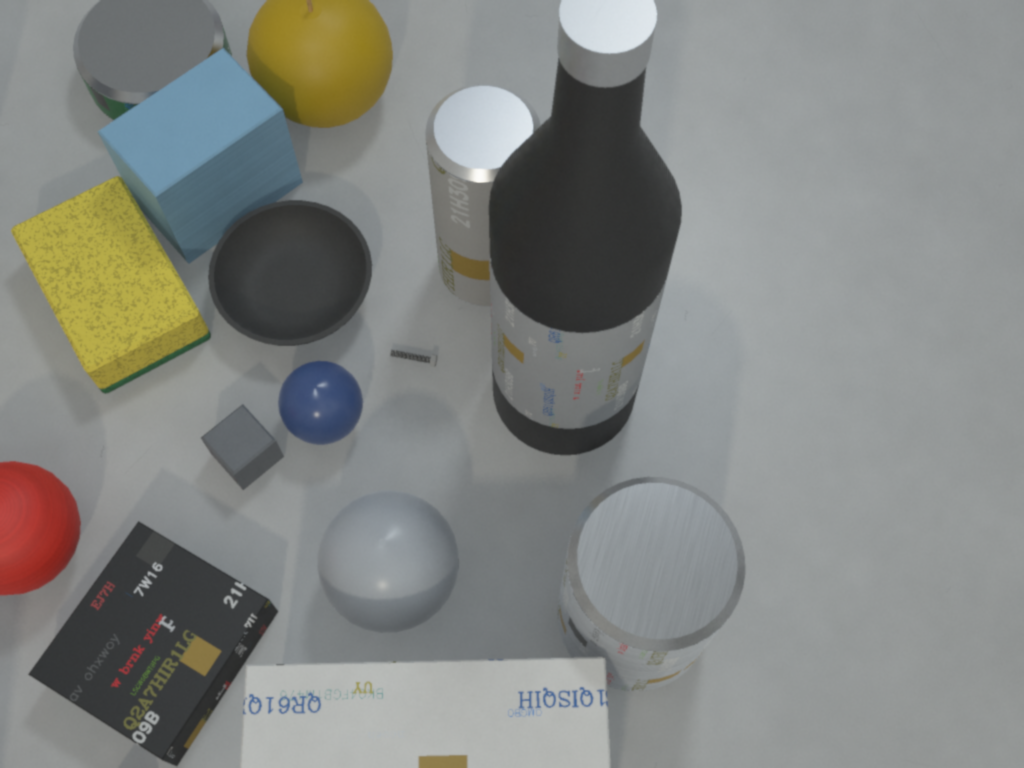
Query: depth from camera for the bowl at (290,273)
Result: 681 millimetres
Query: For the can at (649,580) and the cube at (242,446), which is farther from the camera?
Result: the cube
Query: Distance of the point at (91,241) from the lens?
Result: 656 millimetres
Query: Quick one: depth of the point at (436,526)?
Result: 575 millimetres
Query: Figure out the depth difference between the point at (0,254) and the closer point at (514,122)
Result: 124 millimetres
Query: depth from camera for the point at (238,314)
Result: 663 millimetres
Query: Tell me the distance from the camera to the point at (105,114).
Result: 720 millimetres
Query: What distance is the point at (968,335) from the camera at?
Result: 674 millimetres
